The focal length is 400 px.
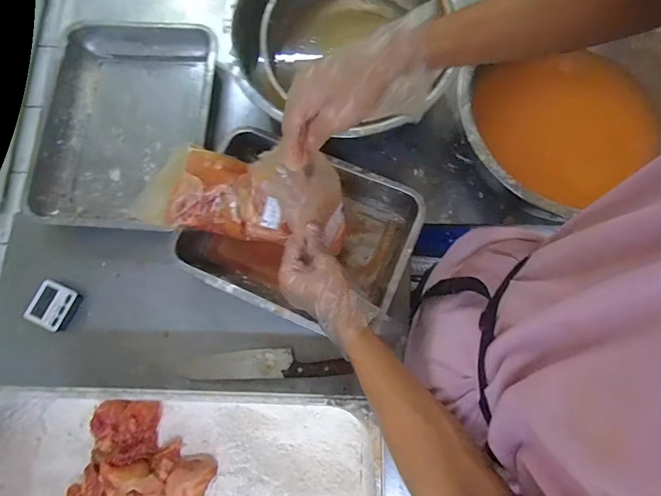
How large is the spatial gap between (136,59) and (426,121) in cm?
57.1

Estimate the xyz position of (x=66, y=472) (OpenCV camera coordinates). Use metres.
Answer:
(-0.400, 0.342, 0.610)

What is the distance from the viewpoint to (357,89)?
1.219 ft

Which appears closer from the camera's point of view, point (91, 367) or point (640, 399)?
point (640, 399)

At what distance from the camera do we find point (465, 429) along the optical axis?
0.414 m

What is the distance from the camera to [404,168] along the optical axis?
72.0cm

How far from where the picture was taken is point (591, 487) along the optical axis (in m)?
0.233

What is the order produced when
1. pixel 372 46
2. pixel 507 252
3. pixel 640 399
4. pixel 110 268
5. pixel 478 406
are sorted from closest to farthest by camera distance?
1. pixel 640 399
2. pixel 372 46
3. pixel 478 406
4. pixel 507 252
5. pixel 110 268

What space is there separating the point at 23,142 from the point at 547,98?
6.602ft

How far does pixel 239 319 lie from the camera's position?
2.199 feet

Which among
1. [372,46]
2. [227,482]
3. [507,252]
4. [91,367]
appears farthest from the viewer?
[91,367]

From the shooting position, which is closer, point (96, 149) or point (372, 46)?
point (372, 46)

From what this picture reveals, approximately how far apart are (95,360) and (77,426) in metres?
0.100

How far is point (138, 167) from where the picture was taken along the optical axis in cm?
73.9

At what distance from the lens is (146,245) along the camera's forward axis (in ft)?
2.353

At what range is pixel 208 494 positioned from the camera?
584mm

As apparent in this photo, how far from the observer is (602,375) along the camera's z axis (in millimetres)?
251

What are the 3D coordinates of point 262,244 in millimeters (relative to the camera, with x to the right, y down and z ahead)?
(-117, -5, 694)

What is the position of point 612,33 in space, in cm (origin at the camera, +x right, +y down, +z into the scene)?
(25.9, -19.7, 36.9)

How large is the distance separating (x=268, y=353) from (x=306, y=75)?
1.417 ft

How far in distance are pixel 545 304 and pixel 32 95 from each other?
2.334 meters

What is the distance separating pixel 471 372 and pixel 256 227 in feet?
1.270

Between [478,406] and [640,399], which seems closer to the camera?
[640,399]
